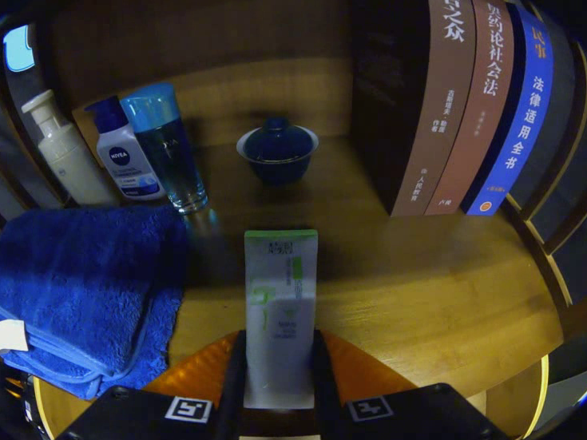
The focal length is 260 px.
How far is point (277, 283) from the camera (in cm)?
11.9
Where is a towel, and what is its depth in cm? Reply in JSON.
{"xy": [84, 294], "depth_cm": 11.7}
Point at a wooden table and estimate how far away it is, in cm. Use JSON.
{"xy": [403, 294], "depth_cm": 16.8}
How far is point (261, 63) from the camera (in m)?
0.227
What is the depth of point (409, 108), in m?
0.144
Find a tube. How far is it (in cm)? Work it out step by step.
Location: (280, 310)
Edges: (246, 320), (315, 320)
Apparent span = 315 - 246 = 69 px
Real span ≈ 3.3 cm
Distance = focal length · real span / apparent span = 260 · 3.3 / 69 = 12.4 cm
